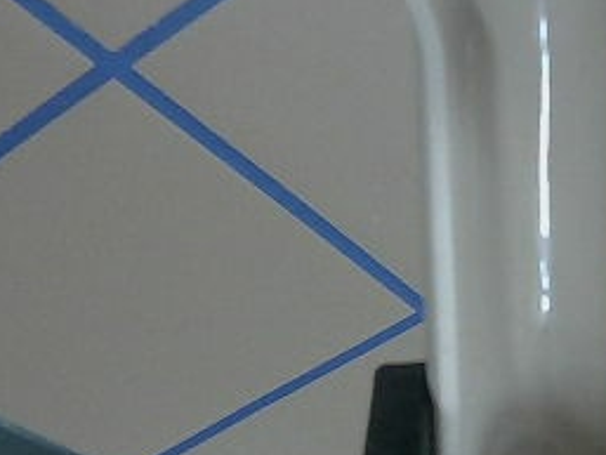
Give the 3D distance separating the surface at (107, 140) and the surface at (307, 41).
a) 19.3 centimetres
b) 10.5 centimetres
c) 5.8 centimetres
b
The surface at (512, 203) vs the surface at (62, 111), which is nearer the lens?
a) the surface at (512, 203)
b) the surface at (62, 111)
a
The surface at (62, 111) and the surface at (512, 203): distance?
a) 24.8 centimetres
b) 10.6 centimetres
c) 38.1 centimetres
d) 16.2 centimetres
c
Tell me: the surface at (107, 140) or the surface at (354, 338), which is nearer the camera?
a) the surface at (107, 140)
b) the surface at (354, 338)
a
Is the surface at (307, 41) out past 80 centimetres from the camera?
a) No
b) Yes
a
